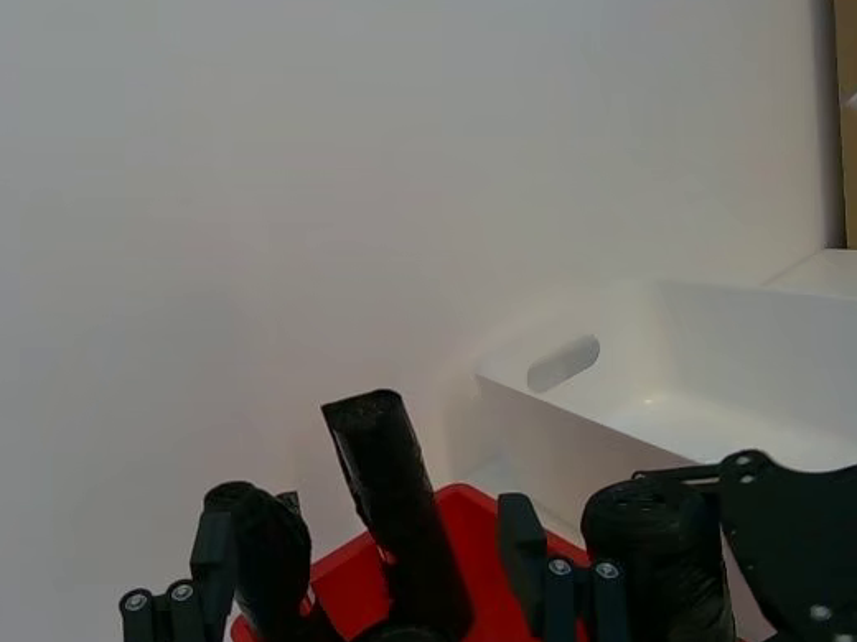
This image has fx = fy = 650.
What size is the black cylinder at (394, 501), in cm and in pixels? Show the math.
Actual size ≈ 15.0 cm
Edge pixels: (359, 395), (436, 630)
Size in pixels = √((436 - 359)² + (630 - 395)²) = 247 px
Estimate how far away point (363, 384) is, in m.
0.509
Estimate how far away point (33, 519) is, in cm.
40.7
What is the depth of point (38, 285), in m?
0.395
